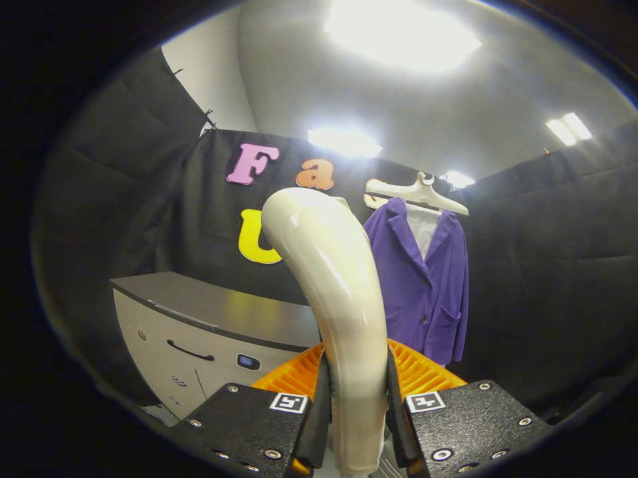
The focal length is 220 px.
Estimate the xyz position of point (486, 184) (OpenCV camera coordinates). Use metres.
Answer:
(0.986, -0.403, 0.988)

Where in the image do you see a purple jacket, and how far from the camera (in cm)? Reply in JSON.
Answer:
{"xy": [428, 285], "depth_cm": 53.5}

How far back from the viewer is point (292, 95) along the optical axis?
205.7cm

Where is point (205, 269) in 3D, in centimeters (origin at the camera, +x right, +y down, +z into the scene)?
(-58.0, 16.6, 98.1)

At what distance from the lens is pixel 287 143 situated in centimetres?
123.2

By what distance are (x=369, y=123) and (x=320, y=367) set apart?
3.071 meters

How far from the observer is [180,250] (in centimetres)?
96.8

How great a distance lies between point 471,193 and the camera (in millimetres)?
1120

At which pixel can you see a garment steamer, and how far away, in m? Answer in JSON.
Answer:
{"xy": [339, 291], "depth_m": 0.109}

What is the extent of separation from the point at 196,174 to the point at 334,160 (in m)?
0.837

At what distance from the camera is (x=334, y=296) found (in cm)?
10.9

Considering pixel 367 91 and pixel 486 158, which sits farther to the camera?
pixel 486 158

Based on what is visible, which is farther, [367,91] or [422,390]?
[367,91]

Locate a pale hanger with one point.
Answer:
[419,193]

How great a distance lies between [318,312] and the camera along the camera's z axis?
112 millimetres

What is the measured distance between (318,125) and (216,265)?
2.657 metres

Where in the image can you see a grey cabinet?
(205,325)

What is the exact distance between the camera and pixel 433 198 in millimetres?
632

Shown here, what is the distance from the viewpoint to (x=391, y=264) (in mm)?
564

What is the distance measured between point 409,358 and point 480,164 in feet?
12.202

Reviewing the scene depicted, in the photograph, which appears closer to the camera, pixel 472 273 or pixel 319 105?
pixel 472 273
